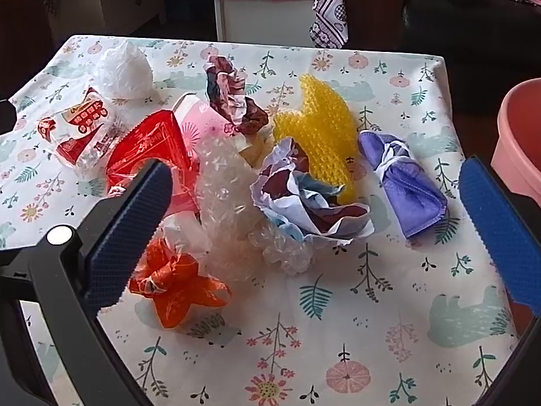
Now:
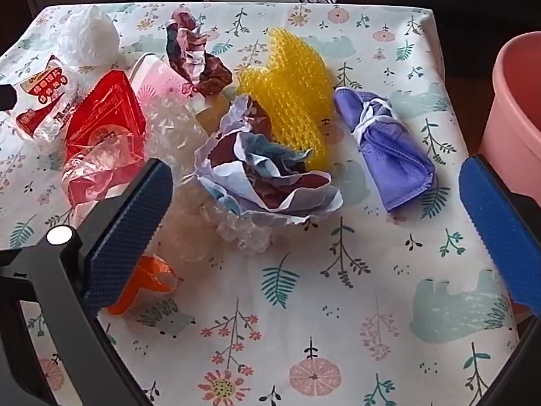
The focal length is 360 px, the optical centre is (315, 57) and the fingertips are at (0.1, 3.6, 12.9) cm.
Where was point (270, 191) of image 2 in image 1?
[316, 220]
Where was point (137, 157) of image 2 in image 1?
[186, 188]
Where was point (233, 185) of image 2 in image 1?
[292, 215]
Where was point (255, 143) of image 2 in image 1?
[302, 180]
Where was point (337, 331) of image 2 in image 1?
[366, 338]
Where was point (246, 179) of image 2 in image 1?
[304, 210]
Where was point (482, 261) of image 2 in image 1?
[488, 279]
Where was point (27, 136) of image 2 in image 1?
[68, 163]
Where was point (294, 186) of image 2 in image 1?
[339, 216]
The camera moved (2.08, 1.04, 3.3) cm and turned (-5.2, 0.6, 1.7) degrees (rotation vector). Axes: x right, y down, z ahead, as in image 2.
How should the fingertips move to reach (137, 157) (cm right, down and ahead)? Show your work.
Match in image 1: (186, 188)
Lens distortion: too large to triangulate
Depth: about 19.7 cm
Right of the camera: about -11.0 cm
Down from the camera: about 6.2 cm
Offset = (right, down, depth) - fingertips = (-11.0, 6.2, 19.7) - (0.1, 3.6, 12.9) = (-11.1, 2.6, 6.8) cm
Would the fingertips close on that exact spot? no
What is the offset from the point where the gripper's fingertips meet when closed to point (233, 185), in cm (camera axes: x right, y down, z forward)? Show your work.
Match in image 1: (292, 215)
Lens distortion: noticeable, but triangulation still works here
Without the rotation = (292, 215) rotated by (5.2, -0.6, -1.7) degrees = (293, 178)
Disparity in x = 293 - 233 = 60 px
Pixels from centre = 293 - 315 = -22 px
Depth = (focal length * move right - pixels from centre * move ahead) / disparity = (360 * 2.08 - (-22) * 3.3) / 60 = (748.8 - (-72.6)) / 60 = 821.4 / 60 = 13.7 cm
Right of the camera: about -3.3 cm
Down from the camera: about 5.2 cm
Offset = (right, down, depth) - fingertips = (-3.3, 5.2, 13.7) - (0.1, 3.6, 12.9) = (-3.4, 1.6, 0.8) cm
Would the fingertips close on that exact spot? maybe
